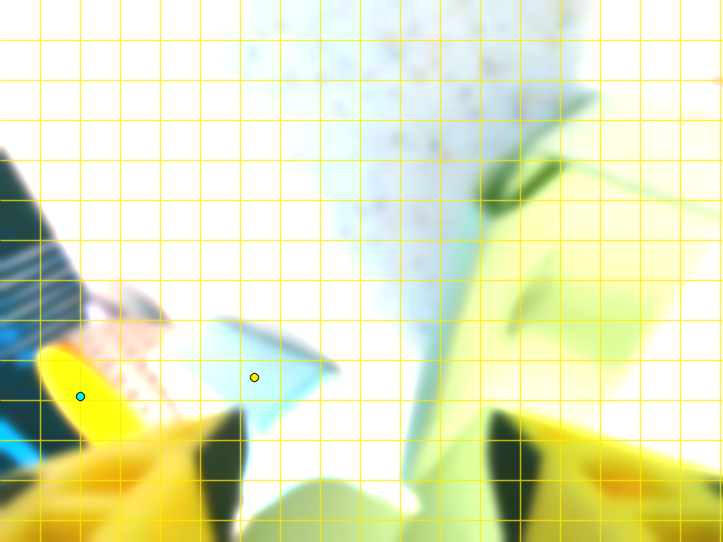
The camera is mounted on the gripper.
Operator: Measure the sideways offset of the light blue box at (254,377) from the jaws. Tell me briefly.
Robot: From here, 2.1 inches to the left.
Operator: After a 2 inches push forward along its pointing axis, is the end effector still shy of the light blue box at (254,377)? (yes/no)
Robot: yes
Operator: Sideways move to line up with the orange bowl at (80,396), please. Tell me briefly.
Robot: Roughly 8.4 inches to the left.
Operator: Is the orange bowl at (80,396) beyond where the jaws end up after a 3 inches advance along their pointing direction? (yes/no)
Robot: yes
